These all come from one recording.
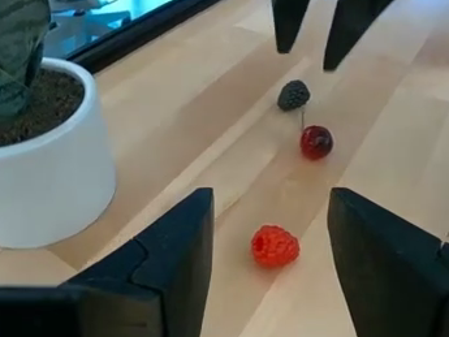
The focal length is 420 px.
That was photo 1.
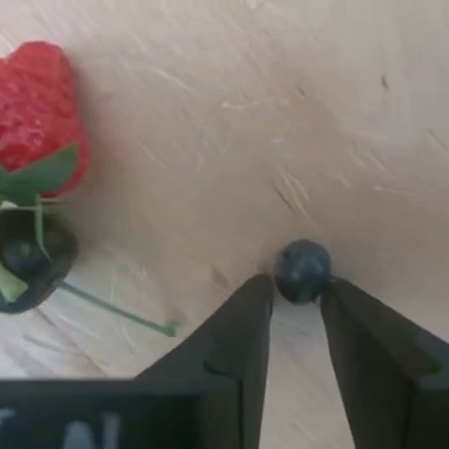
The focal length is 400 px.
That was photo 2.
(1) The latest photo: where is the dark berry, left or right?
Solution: left
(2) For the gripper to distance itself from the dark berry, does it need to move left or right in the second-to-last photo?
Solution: left
